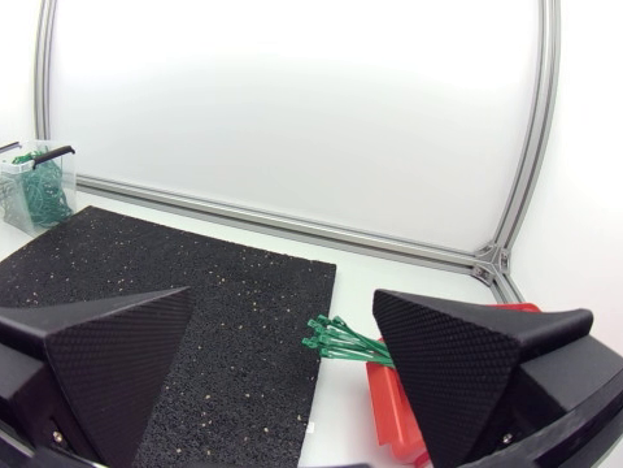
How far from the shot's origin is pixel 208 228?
2.002ft

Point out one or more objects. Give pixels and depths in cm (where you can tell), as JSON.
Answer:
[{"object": "ties", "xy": [340, 341]}, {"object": "box", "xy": [392, 402], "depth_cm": 24.2}]

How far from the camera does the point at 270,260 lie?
1.701ft

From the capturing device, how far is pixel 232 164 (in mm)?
621

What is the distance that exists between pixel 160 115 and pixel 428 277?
2.296 feet

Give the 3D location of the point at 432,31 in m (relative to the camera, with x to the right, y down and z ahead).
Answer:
(0.245, -0.382, 0.436)

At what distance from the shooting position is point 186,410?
0.811ft

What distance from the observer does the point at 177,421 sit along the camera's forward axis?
0.761ft

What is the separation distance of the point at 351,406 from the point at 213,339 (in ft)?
0.61

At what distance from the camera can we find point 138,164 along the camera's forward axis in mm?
653

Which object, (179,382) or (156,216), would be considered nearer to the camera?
(179,382)

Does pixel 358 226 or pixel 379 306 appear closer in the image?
pixel 379 306

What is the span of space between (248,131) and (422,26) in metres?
0.42

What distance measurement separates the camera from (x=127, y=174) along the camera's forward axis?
2.204ft

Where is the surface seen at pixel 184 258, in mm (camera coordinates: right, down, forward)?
(-219, 44, 479)

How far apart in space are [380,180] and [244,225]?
306 millimetres

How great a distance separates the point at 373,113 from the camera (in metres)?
0.53

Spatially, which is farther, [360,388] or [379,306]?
[360,388]
